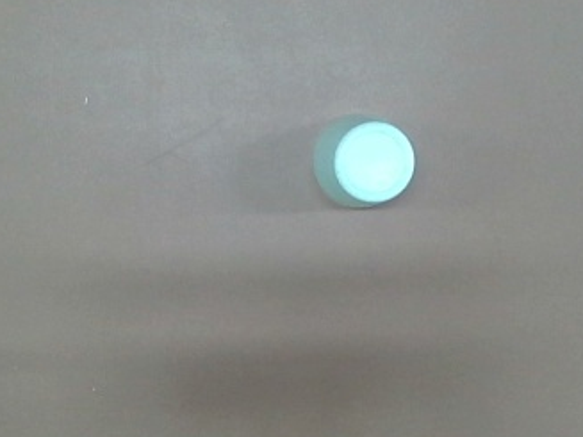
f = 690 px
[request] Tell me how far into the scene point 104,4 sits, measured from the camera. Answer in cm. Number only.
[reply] 54.7
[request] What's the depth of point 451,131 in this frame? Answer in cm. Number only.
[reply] 56.9
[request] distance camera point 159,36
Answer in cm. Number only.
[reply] 55.1
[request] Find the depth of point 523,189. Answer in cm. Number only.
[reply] 57.7
